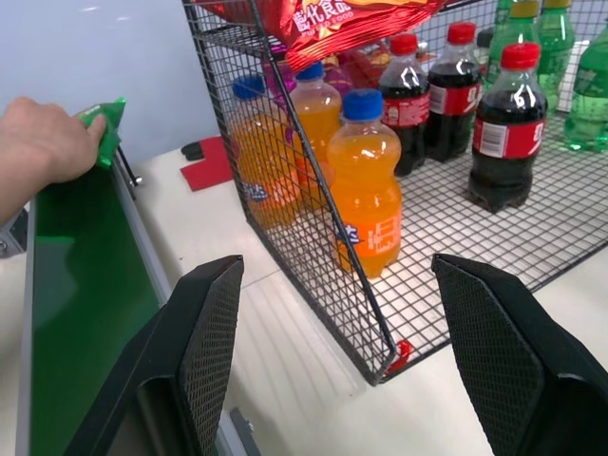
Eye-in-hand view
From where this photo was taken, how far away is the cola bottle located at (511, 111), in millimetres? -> 333 mm
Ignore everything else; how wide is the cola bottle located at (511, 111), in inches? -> 2.4 in
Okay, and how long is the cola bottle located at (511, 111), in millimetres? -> 158 mm
